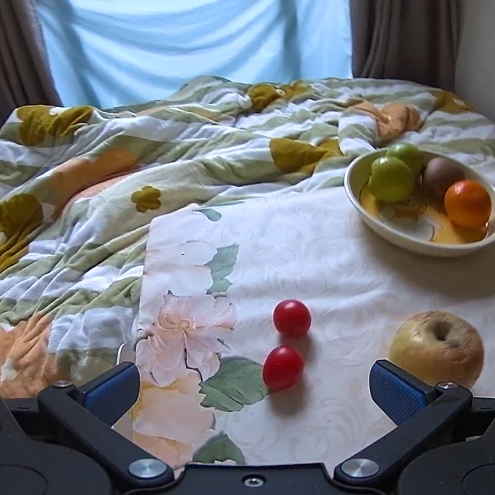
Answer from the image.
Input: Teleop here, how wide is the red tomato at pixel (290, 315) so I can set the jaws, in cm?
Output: 3.0 centimeters
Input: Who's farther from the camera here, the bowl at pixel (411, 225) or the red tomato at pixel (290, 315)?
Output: The bowl
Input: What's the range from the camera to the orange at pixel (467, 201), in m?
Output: 0.324 meters
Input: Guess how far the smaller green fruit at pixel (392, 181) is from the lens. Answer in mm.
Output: 358 millimeters
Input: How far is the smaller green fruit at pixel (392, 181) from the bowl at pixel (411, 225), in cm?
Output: 5.1 centimeters
